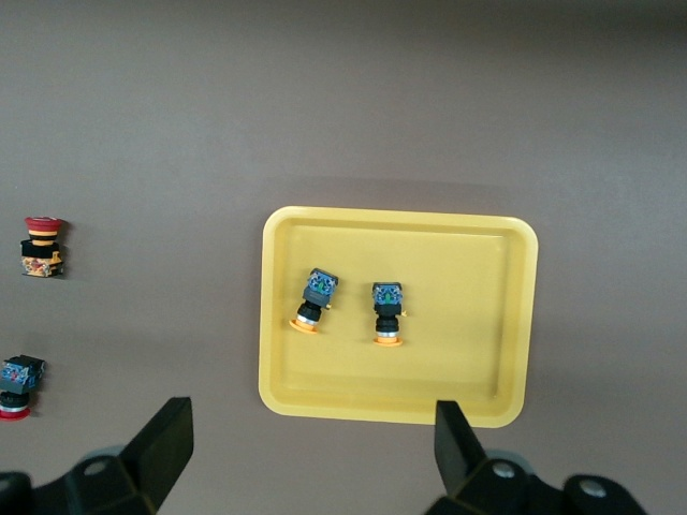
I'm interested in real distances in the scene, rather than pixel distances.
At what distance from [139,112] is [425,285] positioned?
43.0 cm

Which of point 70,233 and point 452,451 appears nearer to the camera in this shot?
point 452,451

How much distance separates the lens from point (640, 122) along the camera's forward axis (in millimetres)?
505

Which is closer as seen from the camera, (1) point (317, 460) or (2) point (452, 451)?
(2) point (452, 451)

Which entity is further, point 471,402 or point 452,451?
point 471,402

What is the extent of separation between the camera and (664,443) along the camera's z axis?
1.767ft

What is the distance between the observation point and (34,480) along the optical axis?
58.0 centimetres

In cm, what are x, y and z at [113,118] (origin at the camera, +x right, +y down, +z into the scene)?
(-30.0, -18.1, 53.0)

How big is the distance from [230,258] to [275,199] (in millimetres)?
97

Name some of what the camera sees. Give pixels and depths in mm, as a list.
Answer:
- yellow tray (397, 218): 501 mm

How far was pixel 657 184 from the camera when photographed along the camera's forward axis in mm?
510

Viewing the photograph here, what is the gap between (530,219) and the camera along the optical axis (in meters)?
0.521

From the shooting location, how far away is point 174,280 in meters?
0.547

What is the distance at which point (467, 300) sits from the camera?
0.534 meters

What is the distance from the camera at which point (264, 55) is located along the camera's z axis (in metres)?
0.516

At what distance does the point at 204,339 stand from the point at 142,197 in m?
0.203

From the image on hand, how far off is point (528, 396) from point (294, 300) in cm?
33.1

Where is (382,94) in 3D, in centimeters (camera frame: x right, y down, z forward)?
(4.5, -20.4, 51.4)
